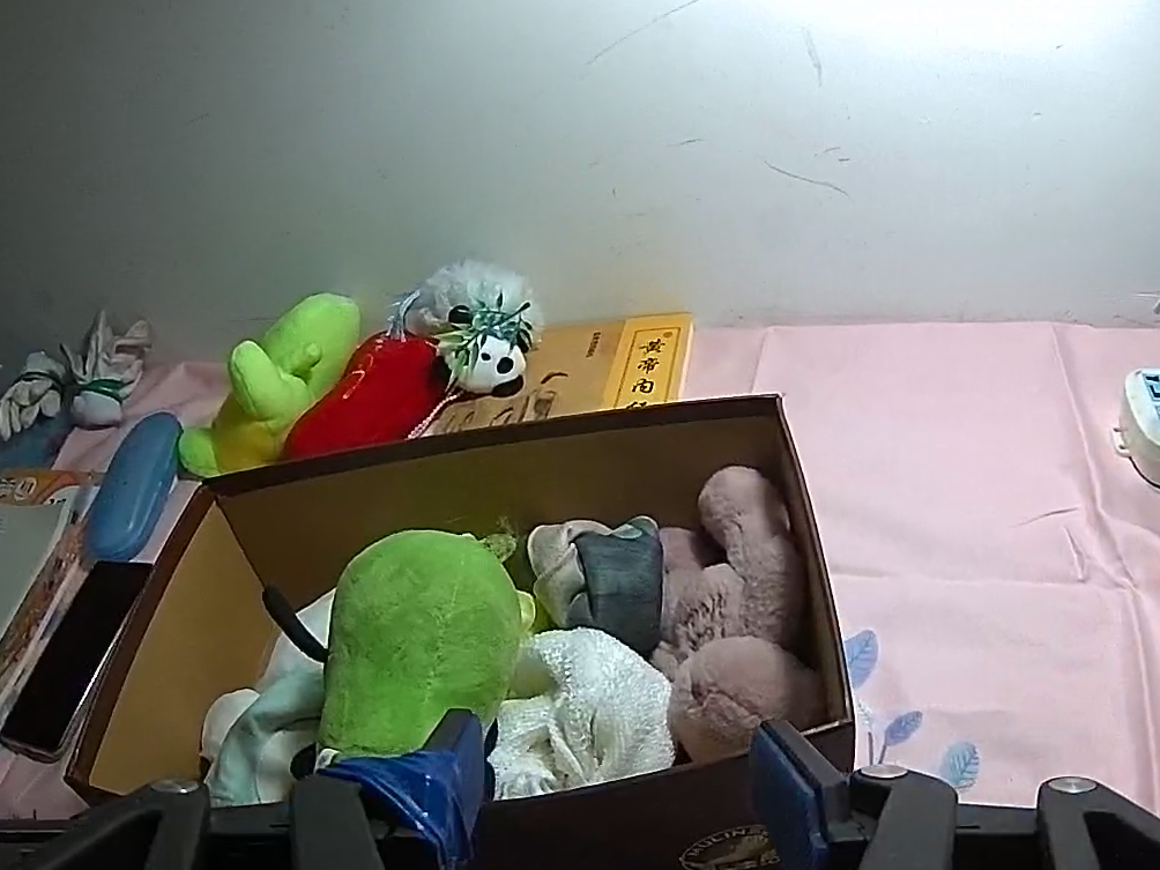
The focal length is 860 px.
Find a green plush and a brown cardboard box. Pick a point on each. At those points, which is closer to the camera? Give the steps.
Green plush: at (424, 616), depth ≈ 32.8 cm
Brown cardboard box: at (681, 830), depth ≈ 29.5 cm
Depths: 29.5 < 32.8
Closer to the camera: brown cardboard box
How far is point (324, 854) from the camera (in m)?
0.075
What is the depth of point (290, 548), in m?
0.487
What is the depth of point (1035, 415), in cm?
55.2
